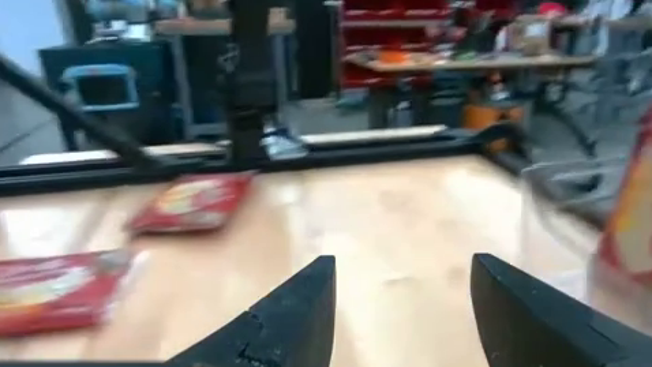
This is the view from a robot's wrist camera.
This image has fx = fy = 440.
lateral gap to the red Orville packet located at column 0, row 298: left by 297 mm
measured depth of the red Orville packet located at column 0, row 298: 348 mm
